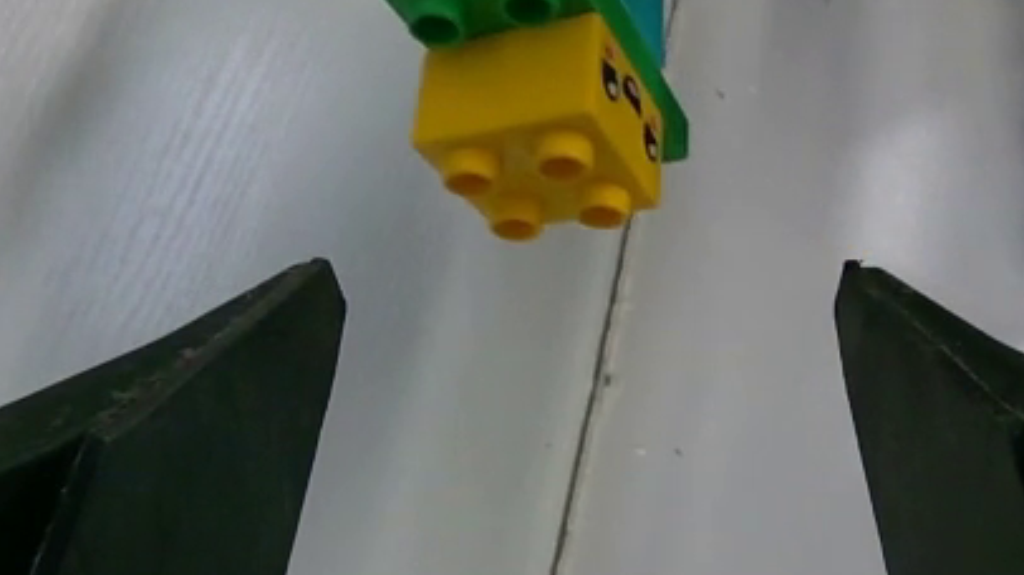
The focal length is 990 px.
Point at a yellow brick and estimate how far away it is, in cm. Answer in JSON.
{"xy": [538, 124], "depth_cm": 14.7}
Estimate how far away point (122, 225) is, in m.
0.268
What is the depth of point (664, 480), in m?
0.427
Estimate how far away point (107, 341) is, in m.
0.261
